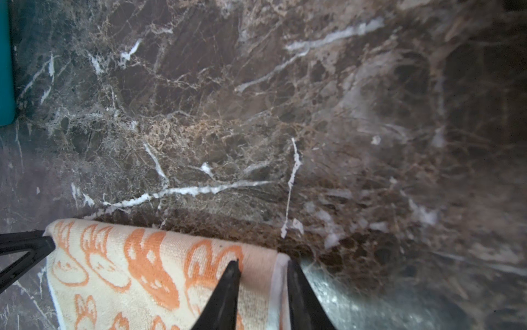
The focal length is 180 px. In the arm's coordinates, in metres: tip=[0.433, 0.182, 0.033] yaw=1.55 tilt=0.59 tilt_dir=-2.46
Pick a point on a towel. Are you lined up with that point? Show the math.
Towel: at (130, 277)
Going straight down, the gripper lands at: (261, 269)
Error right in the image ≈ -0.118 m
Error up in the image ≈ -0.035 m
Image right, in the arm's axes = (cos(yaw), sin(yaw)) = (cos(1.55), sin(1.55)) = (0.021, 1.000)
Image up, in the arm's axes = (-sin(yaw), cos(yaw)) = (-1.000, 0.021)
Move = error right × image right + error up × image up = -0.118 × (0.021, 1.000) + (-0.035) × (-1.000, 0.021) = (0.033, -0.119) m
Goal = tip + move = (0.433, 0.182) + (0.033, -0.119) = (0.466, 0.063) m
Length of the move = √(0.033² + (-0.119)²) = 0.123 m
Lined up (within 0.02 m)? 0.123 ≥ 0.02, so no
